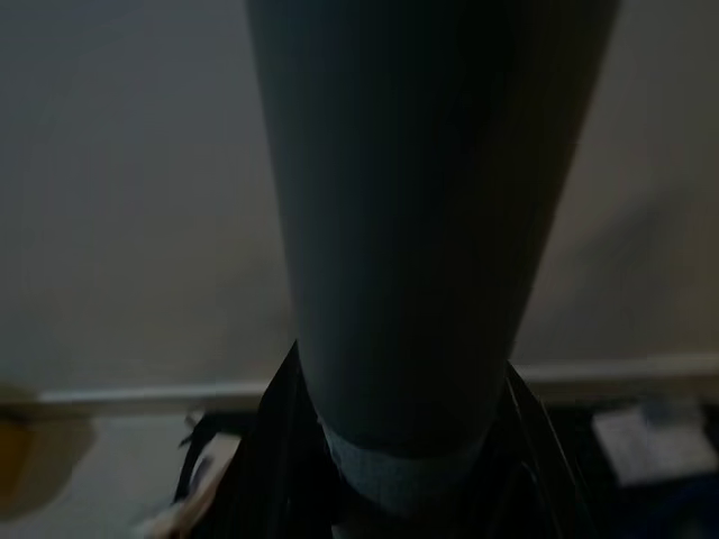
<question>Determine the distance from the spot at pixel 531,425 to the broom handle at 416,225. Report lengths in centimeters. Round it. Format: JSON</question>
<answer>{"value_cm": 4}</answer>
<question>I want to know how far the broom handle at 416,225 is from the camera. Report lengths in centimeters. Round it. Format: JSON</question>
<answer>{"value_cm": 5}</answer>
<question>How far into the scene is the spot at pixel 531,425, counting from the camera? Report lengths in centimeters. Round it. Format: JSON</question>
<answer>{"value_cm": 7}</answer>
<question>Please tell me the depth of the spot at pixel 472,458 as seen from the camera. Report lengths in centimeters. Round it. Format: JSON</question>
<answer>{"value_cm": 7}</answer>
